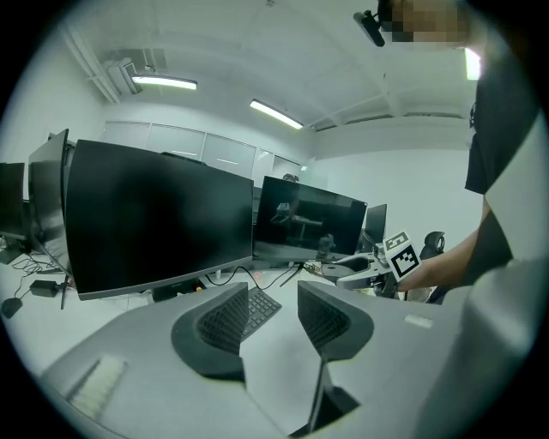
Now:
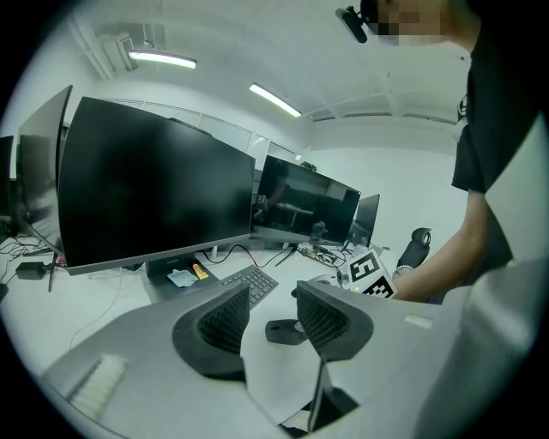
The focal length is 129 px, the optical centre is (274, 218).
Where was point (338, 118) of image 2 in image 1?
[340, 126]
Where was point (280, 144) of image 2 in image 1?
[284, 157]
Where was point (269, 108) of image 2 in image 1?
[271, 122]
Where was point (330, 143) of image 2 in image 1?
[334, 151]
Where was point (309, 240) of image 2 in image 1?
[316, 256]
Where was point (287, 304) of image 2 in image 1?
[290, 329]
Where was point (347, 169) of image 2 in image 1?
[354, 176]
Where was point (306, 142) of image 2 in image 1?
[311, 153]
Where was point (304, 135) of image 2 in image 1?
[308, 145]
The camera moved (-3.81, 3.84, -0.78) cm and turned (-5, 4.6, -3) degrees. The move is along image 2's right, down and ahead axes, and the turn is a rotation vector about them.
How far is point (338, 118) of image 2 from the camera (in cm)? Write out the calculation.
Same point in image 1: (340, 126)
Lens distortion: too large to triangulate
Depth ≈ 283.7 cm
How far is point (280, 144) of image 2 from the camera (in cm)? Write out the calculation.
Same point in image 1: (284, 157)
Lens distortion: too large to triangulate
Depth ≈ 319.0 cm
